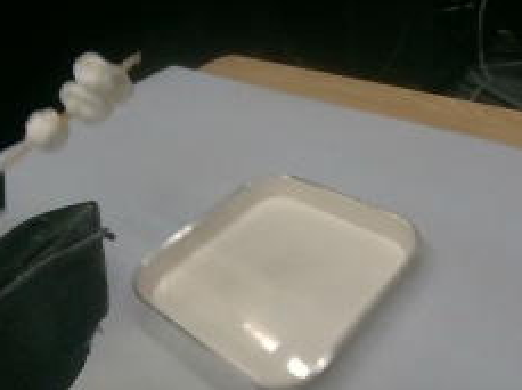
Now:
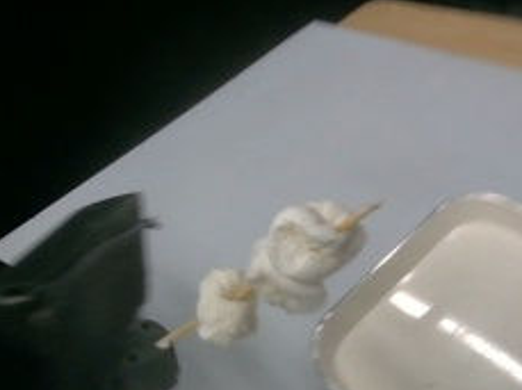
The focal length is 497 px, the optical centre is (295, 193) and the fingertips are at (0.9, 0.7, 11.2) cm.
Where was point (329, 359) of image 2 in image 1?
[148, 291]
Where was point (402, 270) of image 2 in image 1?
[212, 231]
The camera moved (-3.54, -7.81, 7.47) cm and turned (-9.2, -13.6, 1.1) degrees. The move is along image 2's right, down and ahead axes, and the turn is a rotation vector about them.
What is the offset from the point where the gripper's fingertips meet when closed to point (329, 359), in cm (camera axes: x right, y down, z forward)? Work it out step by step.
In image 1: (148, 291)
Lens distortion: small
Corrected for the turn = (148, 291) rotated by (9.2, 13.6, -1.1) degrees = (273, 209)
Shift in y = 209 − 359 = -150 px
Pixels from centre = 209 − 193 = 16 px
Depth = (focal length × move down − pixels from centre × move ahead) ÷ shift = (497 × (-7.81) − 16 × 7.47) ÷ (-150) = (-3881.57 − 119.52) ÷ (-150) = -4001.09 ÷ (-150) = 26.7 cm
Right of the camera = (x − centre x) × depth ÷ focal length = (329 − 295) × 26.7 ÷ 497 = 1.8 cm
Down from the camera = (y − centre y) × depth ÷ focal length = (359 − 193) × 26.7 ÷ 497 = 8.9 cm
From the fingertips = (right, down, depth) − fingertips = (1.8, 8.9, 26.7) − (0.9, 0.7, 11.2) = (0.9, 8.2, 15.5) cm
Between the fingers? no
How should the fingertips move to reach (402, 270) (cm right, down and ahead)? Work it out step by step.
In image 1: (212, 231)
Lens distortion: small
Corrected for the turn = (212, 231) rotated by (9.2, 13.6, -1.1) degrees = (331, 151)
Shift in y = 151 − 270 = -119 px
Pixels from centre = 151 − 193 = -42 px
Depth = (focal length × move down − pixels from centre × move ahead) ÷ shift = (497 × (-7.81) − (-42) × 7.47) ÷ (-119) = (-3881.57 − (-313.74)) ÷ (-119) = -3567.83 ÷ (-119) = 30.0 cm
Right of the camera = (x − centre x) × depth ÷ focal length = (402 − 295) × 30.0 ÷ 497 = 6.5 cm
Down from the camera = (y − centre y) × depth ÷ focal length = (270 − 193) × 30.0 ÷ 497 = 4.6 cm
From the fingertips = (right, down, depth) − fingertips = (6.5, 4.6, 30.0) − (0.9, 0.7, 11.2) = (5.6, 3.9, 18.8) cm
Between the fingers? no
